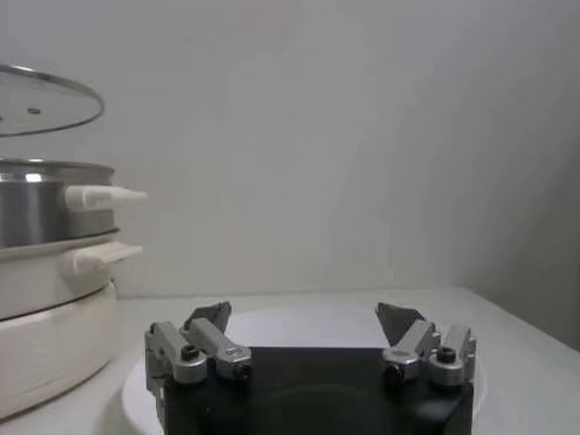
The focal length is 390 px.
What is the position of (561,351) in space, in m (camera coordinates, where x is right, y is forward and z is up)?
(0.297, 0.420, -0.146)

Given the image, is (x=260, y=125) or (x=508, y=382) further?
(x=260, y=125)

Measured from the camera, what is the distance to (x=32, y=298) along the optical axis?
33.1 centimetres

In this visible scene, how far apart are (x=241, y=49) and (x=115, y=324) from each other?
0.50 meters

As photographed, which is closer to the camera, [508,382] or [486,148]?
[508,382]

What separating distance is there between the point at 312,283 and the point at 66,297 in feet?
1.43

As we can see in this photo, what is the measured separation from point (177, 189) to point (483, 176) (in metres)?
0.55

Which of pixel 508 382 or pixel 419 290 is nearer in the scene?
pixel 508 382

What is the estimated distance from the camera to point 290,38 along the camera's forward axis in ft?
2.21

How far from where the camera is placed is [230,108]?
693 mm

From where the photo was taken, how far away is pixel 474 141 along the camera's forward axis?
67.9 centimetres

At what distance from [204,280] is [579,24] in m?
0.78

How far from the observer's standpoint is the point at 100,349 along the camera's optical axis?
0.40 m

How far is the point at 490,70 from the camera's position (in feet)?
2.18

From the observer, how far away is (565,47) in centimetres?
65.6

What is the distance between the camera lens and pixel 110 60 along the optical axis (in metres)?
0.69

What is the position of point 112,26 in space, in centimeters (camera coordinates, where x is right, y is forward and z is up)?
(-31.7, 68.6, 34.1)

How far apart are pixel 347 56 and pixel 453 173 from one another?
0.905ft

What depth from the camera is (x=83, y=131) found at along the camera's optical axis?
703 mm

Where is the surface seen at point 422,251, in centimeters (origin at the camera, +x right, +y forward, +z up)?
(24.0, 70.2, -6.1)

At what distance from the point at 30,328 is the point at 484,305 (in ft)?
1.92
